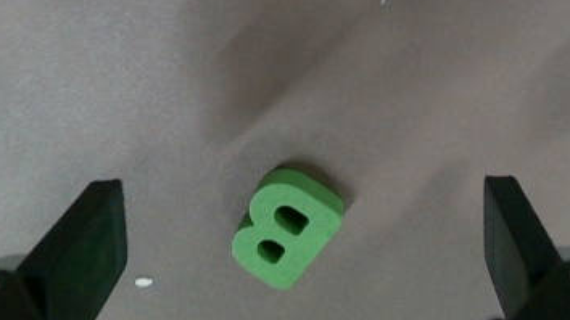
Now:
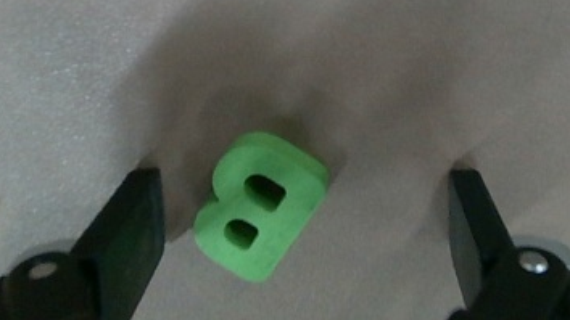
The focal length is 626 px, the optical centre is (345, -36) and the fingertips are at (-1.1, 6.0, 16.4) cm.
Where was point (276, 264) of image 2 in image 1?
[298, 276]
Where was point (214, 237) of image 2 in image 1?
[249, 252]
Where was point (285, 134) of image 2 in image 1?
[312, 171]
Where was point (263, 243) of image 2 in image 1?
[288, 259]
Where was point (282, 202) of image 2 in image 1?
[305, 228]
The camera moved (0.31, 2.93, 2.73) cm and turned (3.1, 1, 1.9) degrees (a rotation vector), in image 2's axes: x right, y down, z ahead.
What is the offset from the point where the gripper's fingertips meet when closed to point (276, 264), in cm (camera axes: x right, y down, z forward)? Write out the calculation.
Match in image 1: (298, 276)
Lens distortion: small
Without the rotation = (298, 276) rotated by (-3.1, -1, -1.9) degrees = (297, 322)
Parallax in y = 322 − 264 = 58 px
Pixels from centre = 322 − (-36) = 358 px
Depth = (focal length × move down − pixels from centre × move ahead) ÷ parallax = (626 × 2.93 − 358 × 2.73) ÷ 58 = (1834.18 − 977.34) ÷ 58 = 856.84 ÷ 58 = 14.8 cm
Right of the camera = (x − centre x) × depth ÷ focal length = (276 − 345) × 14.8 ÷ 626 = -1.6 cm
Down from the camera = (y − centre y) × depth ÷ focal length = (264 − (-36)) × 14.8 ÷ 626 = 7.1 cm
From the fingertips = (right, down, depth) − fingertips = (-1.6, 7.1, 14.8) − (-1.1, 6.0, 16.4) = (-0.5, 1.1, -1.6) cm
Would closing now pinch that exact spot? yes
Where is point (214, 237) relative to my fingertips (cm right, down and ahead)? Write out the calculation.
Match in image 1: (249, 252)
Lens distortion: small
Without the rotation = (249, 252) rotated by (-3.1, -1, -1.9) degrees = (245, 298)
Parallax in y = 298 − 237 = 61 px
Pixels from centre = 298 − (-36) = 334 px
Depth = (focal length × move down − pixels from centre × move ahead) ÷ parallax = (626 × 2.93 − 334 × 2.73) ÷ 61 = (1834.18 − 911.82) ÷ 61 = 922.36 ÷ 61 = 15.1 cm
Right of the camera = (x − centre x) × depth ÷ focal length = (214 − 345) × 15.1 ÷ 626 = -3.2 cm
Down from the camera = (y − centre y) × depth ÷ focal length = (237 − (-36)) × 15.1 ÷ 626 = 6.6 cm
From the fingertips = (right, down, depth) − fingertips = (-3.2, 6.6, 15.1) − (-1.1, 6.0, 16.4) = (-2.1, 0.6, -1.3) cm
Would closing now pinch that exact spot? maybe
